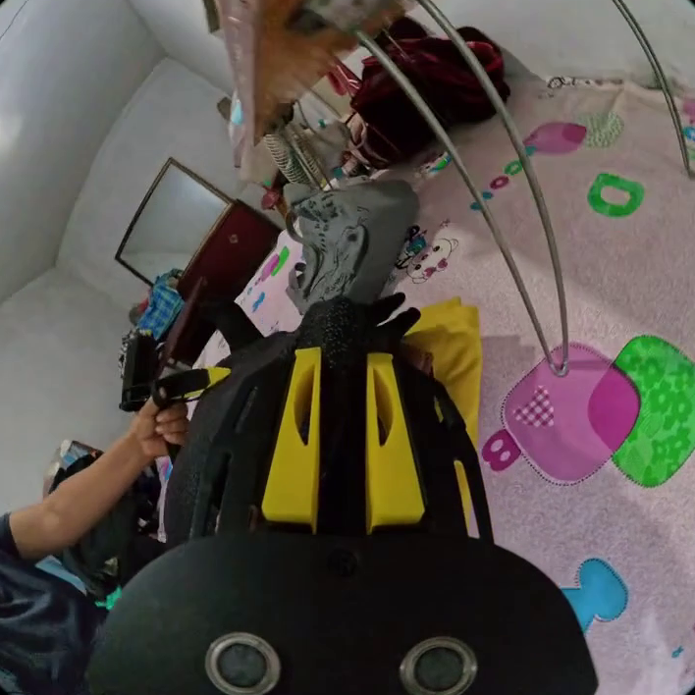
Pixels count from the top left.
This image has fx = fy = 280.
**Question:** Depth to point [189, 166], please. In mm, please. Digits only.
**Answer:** 3025

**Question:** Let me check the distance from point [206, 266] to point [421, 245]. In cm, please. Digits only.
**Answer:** 372.7

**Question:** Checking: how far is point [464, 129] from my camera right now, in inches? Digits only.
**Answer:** 22.3

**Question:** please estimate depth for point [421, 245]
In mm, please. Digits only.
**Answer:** 492

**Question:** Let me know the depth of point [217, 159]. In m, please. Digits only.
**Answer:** 3.105

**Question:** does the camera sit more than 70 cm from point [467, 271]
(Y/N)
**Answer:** N

